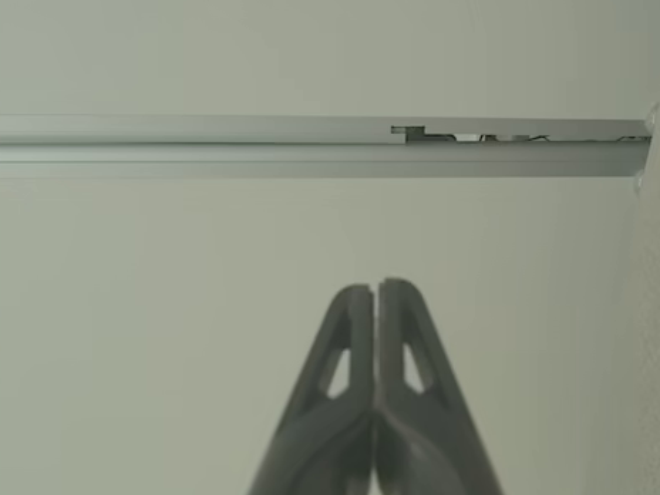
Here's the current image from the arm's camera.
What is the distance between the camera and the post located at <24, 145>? That's 29.9 in.
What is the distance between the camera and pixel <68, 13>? That's 27.3 in.
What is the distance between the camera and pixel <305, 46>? That's 27.1 in.
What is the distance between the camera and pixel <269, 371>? That's 33.8 in.
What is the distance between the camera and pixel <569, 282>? That's 30.8 in.
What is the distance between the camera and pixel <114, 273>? That's 32.1 in.
